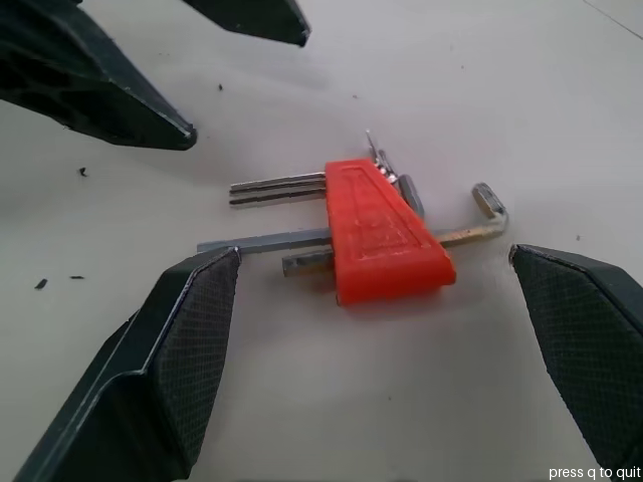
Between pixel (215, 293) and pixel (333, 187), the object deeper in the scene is pixel (333, 187).
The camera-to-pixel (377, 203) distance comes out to 111 mm.
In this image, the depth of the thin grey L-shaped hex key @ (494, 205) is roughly 123 mm.
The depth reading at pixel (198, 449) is 68 mm.
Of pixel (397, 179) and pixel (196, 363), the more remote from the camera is pixel (397, 179).
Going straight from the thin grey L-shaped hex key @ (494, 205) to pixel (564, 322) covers 53 mm.
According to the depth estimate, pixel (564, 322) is 78 mm from the camera.
